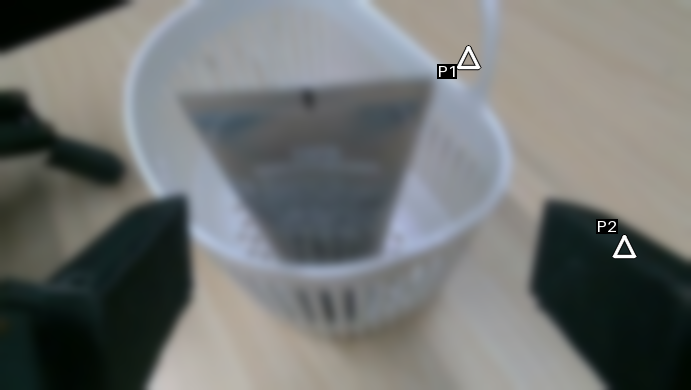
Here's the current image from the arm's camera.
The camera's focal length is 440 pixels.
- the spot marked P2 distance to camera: 7.8 cm.
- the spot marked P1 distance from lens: 32.1 cm.
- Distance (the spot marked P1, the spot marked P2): 26.8 cm.
